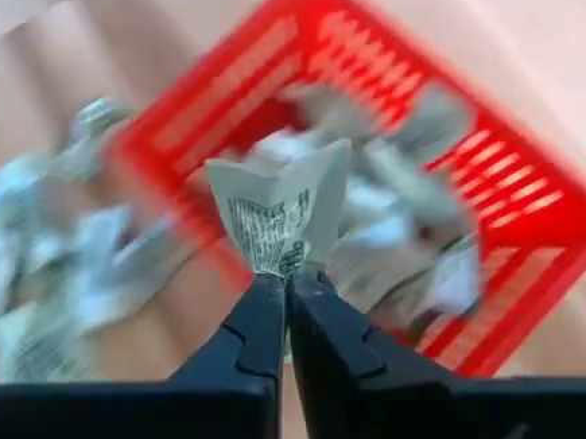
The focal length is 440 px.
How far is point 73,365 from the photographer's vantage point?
7.36 inches

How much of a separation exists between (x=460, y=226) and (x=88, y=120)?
182mm

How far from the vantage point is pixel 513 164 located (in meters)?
0.18

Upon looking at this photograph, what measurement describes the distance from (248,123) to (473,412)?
18.5cm

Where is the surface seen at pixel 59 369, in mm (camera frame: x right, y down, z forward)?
(-104, 67, 185)

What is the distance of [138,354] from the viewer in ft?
0.66

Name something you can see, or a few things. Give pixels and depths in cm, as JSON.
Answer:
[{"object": "basket", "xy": [511, 198], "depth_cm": 19.0}]

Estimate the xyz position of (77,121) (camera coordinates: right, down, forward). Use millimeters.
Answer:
(-111, -50, 215)

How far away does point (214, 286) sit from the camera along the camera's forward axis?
0.686 ft

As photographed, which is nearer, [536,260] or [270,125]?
[536,260]

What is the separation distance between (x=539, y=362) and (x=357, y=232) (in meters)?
0.11

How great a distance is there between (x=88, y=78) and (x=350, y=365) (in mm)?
226

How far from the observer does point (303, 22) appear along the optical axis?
0.19 metres

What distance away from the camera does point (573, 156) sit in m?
0.23

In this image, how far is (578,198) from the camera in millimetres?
167

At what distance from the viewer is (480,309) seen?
177mm

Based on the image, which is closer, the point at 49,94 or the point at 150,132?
the point at 150,132

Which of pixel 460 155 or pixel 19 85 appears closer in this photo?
pixel 460 155
